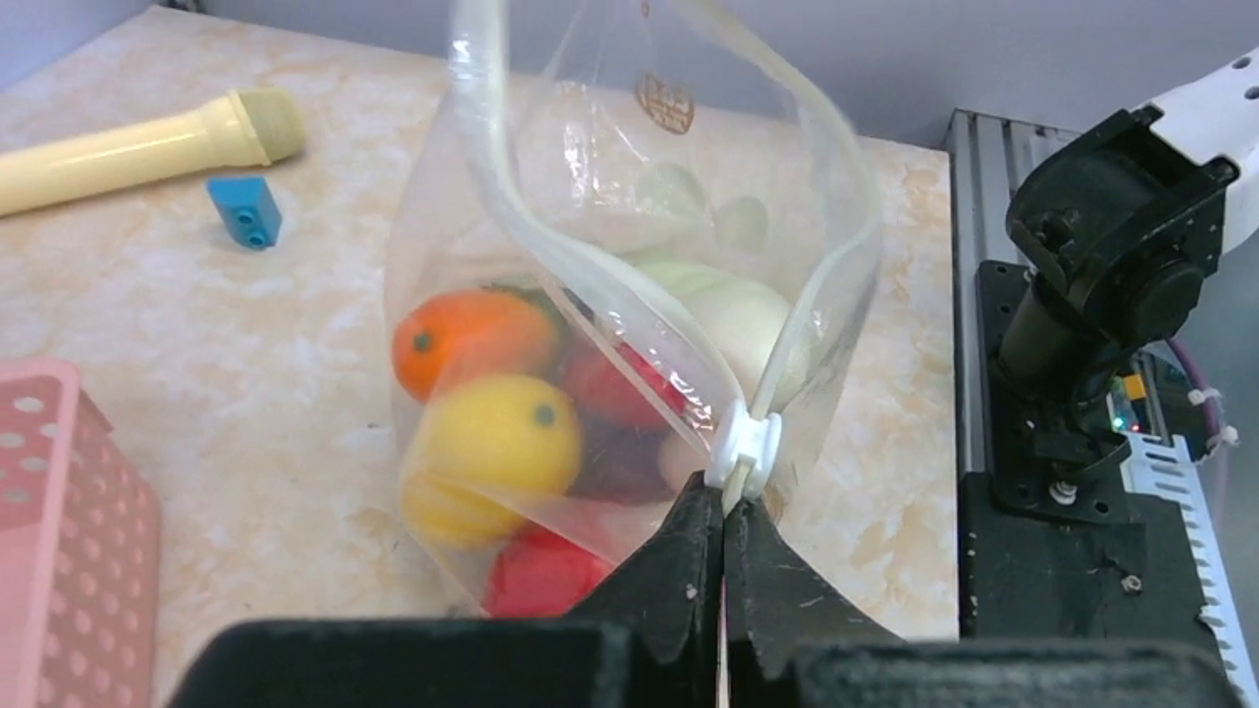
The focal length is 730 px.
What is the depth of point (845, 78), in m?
0.633
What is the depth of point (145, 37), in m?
0.599
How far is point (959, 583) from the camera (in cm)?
34.9
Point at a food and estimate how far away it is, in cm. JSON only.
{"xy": [498, 428], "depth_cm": 16.6}
